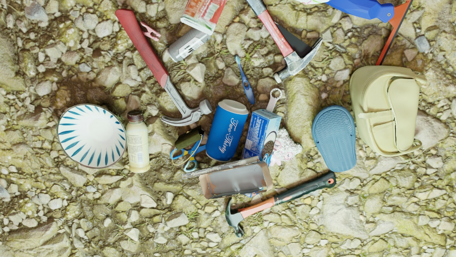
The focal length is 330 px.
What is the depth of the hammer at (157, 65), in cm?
79.4
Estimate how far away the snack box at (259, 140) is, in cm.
84.2
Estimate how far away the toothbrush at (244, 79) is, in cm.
81.5
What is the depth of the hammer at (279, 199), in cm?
92.8
